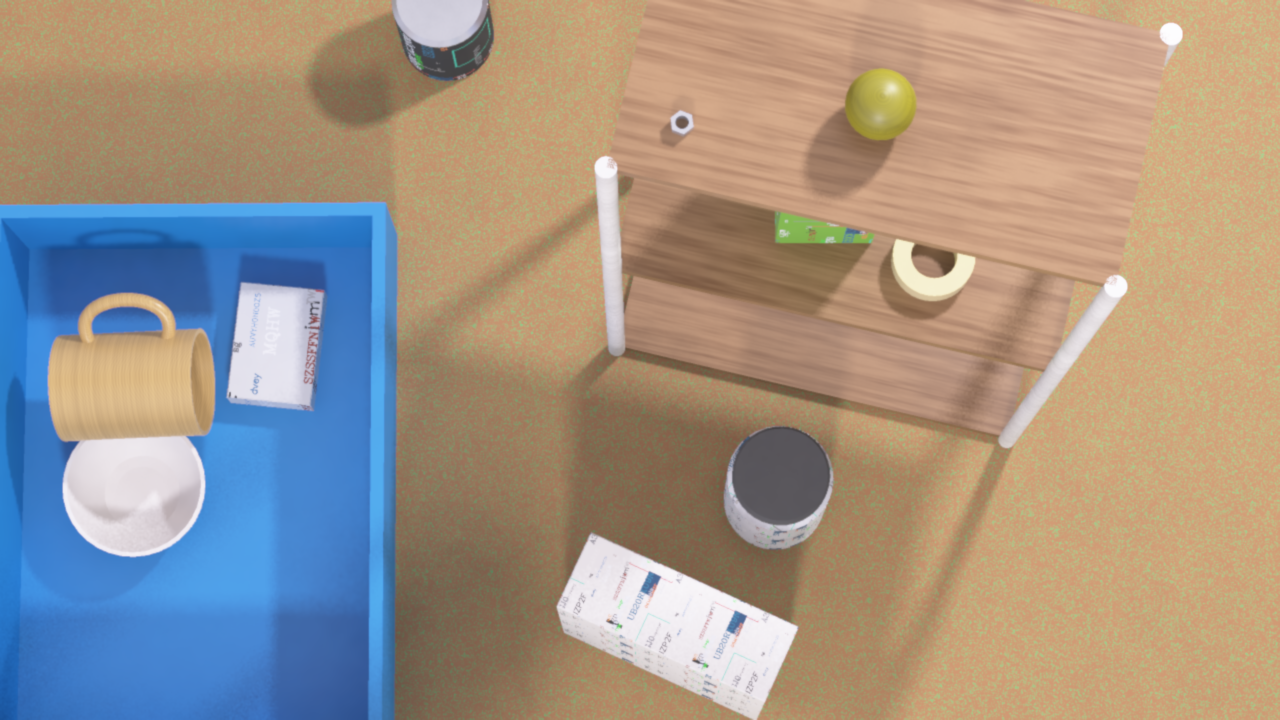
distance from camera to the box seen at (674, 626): 2.37 m
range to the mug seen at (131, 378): 2.48 m
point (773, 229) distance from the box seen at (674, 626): 0.29 m
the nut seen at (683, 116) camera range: 2.00 m
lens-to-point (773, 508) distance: 2.44 m
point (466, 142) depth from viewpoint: 2.64 m
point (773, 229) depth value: 2.30 m
